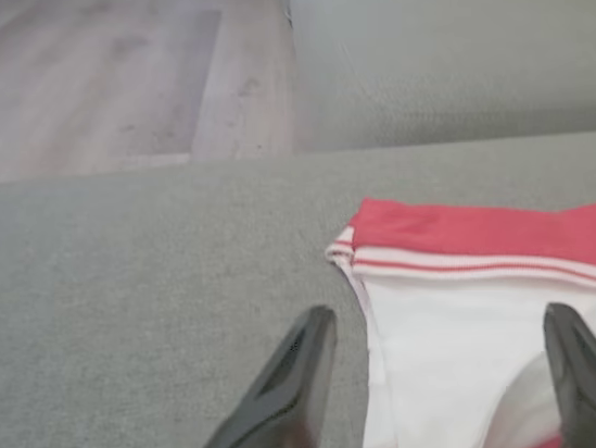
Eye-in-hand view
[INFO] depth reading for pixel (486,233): 9.0 inches
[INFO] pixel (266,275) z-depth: 10.0 inches
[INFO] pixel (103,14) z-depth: 86.3 inches
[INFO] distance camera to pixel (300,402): 3.2 inches
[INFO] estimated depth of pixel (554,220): 9.0 inches
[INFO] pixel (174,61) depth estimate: 68.2 inches
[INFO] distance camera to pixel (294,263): 10.2 inches
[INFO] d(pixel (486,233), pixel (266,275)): 4.0 inches
